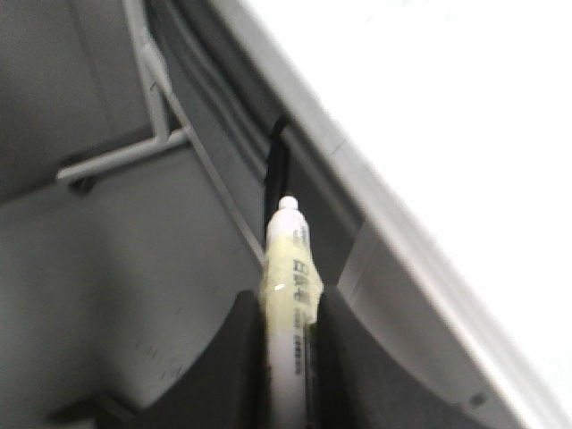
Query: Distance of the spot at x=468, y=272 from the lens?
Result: Its depth is about 23 cm.
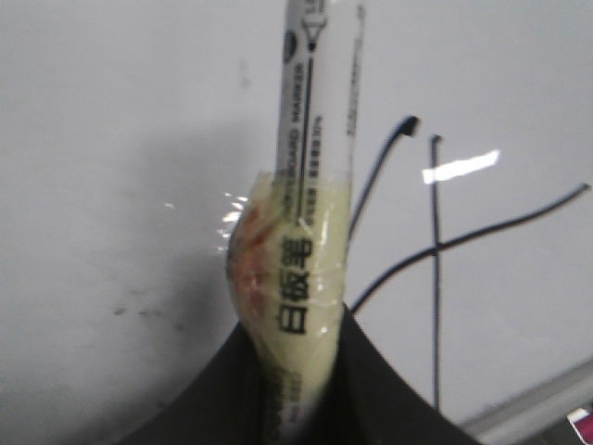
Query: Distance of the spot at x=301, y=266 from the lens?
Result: Its depth is about 9 cm.
